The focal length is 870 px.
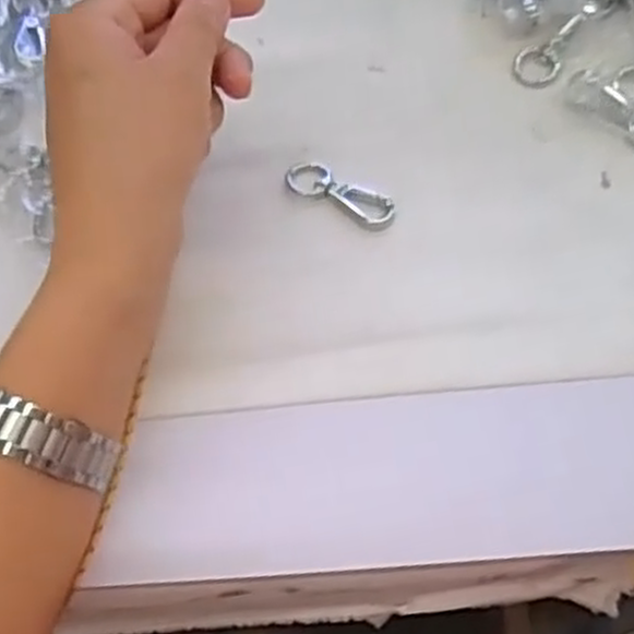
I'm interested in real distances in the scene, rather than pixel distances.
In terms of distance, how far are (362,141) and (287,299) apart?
9.4 centimetres

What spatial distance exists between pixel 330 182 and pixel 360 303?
0.064 meters

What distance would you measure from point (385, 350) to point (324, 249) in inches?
2.28

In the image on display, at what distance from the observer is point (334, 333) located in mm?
412

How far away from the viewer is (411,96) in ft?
1.502

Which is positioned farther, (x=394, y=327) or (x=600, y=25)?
(x=600, y=25)

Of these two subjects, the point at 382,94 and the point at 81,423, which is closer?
the point at 81,423

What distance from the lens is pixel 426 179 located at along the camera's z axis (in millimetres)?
430

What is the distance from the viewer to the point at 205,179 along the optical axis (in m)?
0.431

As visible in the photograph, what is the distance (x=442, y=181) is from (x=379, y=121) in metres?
0.050

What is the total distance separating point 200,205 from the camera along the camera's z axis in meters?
0.423

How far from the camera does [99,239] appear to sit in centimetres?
32.4

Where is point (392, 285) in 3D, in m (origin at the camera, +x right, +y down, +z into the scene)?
(0.036, -0.015, 0.417)

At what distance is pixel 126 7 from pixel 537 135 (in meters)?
0.209

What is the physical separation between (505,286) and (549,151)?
77mm

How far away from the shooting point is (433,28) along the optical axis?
0.480 metres

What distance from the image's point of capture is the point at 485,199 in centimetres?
42.4

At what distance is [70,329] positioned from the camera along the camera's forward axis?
0.321 m

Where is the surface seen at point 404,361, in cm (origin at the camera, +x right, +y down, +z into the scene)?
(4.1, 2.1, 40.8)

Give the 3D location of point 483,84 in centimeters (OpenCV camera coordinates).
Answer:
(8.7, -12.1, 45.8)

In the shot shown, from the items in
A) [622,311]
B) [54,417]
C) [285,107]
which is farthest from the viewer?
[285,107]

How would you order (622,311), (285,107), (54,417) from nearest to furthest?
(54,417) < (622,311) < (285,107)
